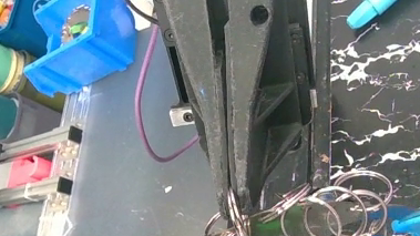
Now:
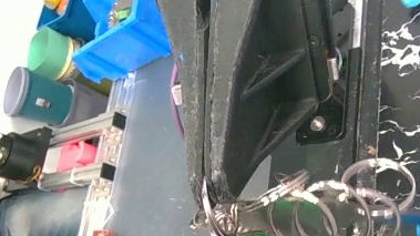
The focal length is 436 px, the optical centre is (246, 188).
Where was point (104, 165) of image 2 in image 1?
[61, 179]
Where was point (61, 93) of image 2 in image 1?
[4, 107]
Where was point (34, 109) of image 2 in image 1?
out of view
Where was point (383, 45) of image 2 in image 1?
[332, 62]
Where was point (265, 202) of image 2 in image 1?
moved
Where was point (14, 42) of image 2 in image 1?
out of view
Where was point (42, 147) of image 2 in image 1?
out of view
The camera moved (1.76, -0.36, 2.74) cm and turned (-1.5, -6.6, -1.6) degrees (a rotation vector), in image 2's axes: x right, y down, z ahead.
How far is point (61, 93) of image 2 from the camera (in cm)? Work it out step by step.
Match in image 1: (4, 107)
Lens distortion: small
Corrected for the turn = (4, 107) rotated by (1.5, 6.6, 1.6) degrees = (67, 94)
Parallax in x = 67 − 61 = 6 px, too small to triangulate
Depth by eye ≈ 214.6 cm
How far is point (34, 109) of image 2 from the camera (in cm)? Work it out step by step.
Match in image 1: out of view, so can't triangulate
Depth by eye ≈ 205.8 cm
